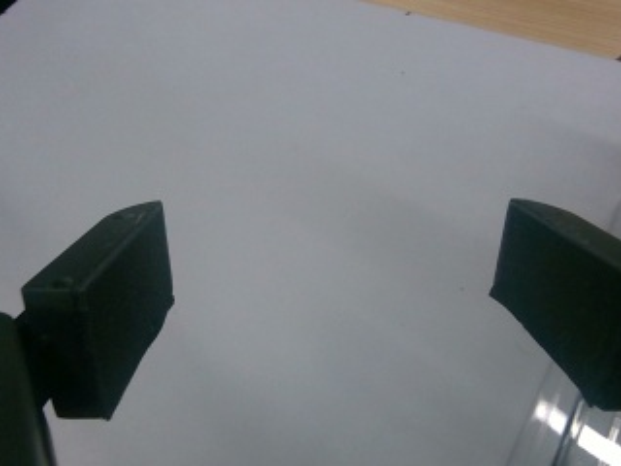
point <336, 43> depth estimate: 296mm
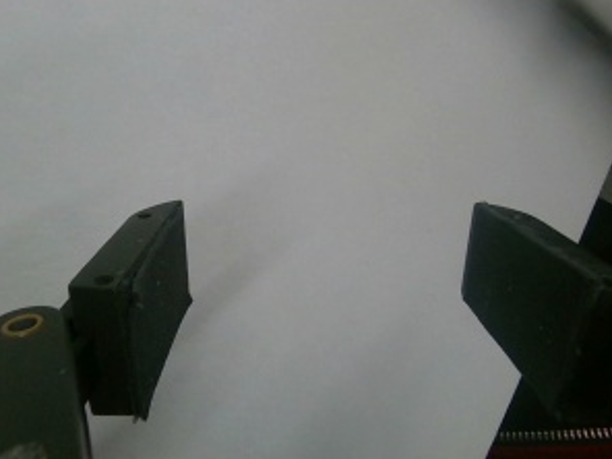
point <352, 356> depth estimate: 165mm
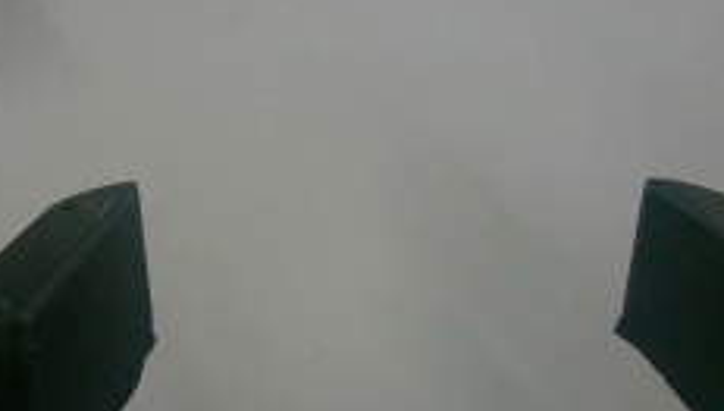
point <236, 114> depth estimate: 225mm
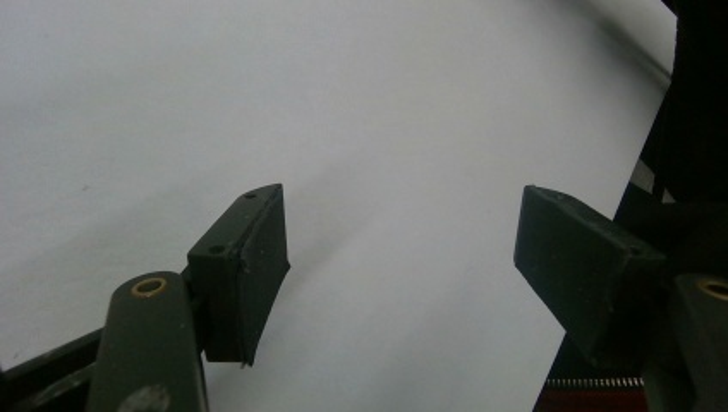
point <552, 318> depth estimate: 191mm
